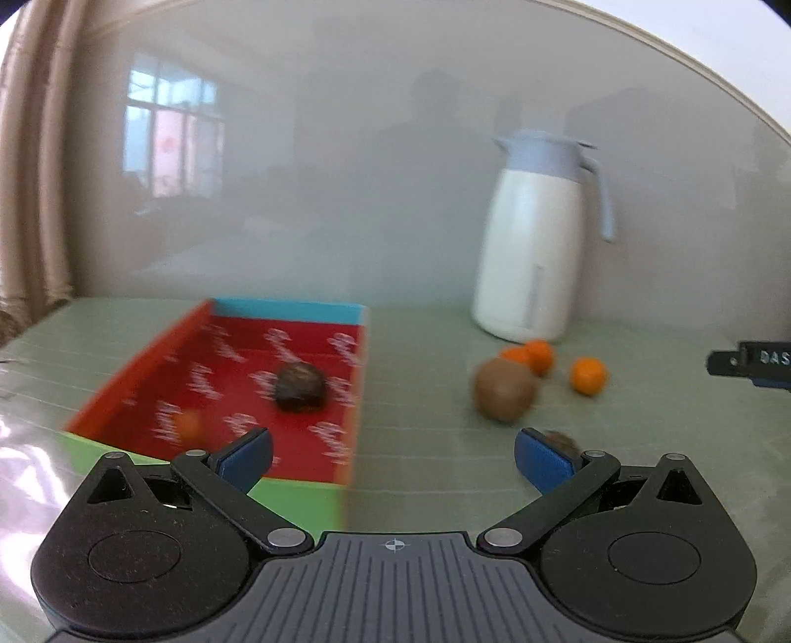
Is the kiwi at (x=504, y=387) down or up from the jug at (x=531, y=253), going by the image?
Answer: down
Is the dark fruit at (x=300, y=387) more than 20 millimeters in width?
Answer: yes
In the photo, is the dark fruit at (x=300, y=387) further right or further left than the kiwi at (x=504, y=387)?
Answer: left
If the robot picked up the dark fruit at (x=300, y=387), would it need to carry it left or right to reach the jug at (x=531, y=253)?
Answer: right
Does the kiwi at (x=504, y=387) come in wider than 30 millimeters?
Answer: yes
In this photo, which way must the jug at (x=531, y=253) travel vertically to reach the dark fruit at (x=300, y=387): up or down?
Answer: down
